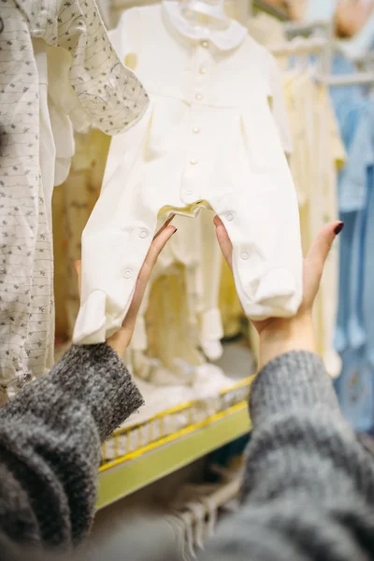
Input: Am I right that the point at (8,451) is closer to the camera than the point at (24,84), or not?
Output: yep
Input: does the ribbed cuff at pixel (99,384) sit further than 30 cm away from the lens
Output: yep
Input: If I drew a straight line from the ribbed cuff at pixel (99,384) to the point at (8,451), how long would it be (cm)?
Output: 11.9
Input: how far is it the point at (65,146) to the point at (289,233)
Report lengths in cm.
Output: 31.9
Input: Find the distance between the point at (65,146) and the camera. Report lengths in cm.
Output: 92.6
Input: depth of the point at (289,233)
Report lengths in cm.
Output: 86.6
